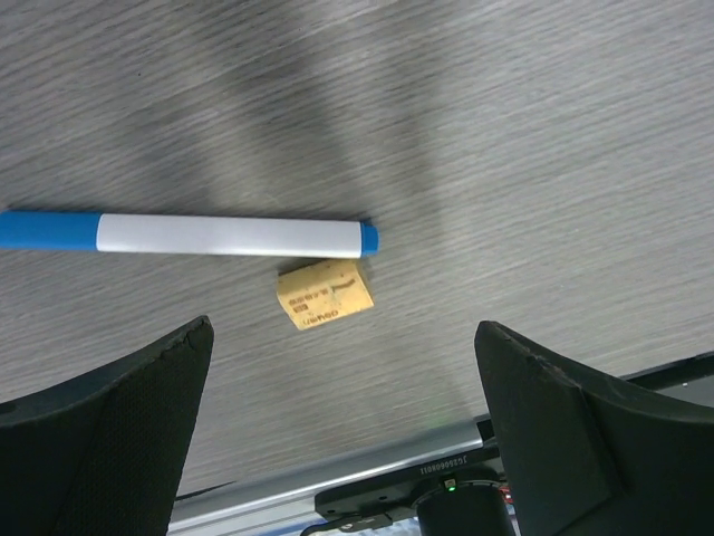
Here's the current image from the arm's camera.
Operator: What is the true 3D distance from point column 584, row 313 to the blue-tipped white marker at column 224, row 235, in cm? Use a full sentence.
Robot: The real-world distance between point column 584, row 313 and the blue-tipped white marker at column 224, row 235 is approximately 17.2cm.
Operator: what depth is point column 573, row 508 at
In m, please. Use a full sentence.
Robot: The distance from the camera to point column 573, row 508 is 0.085m.
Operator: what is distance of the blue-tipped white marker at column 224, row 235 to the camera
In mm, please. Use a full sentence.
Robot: The blue-tipped white marker at column 224, row 235 appears at a camera distance of 147mm.
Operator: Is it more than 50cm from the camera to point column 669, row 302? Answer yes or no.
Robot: no
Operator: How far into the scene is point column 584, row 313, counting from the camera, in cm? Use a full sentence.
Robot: The estimated depth of point column 584, row 313 from the camera is 21.3cm.
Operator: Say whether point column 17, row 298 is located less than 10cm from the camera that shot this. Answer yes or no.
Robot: no
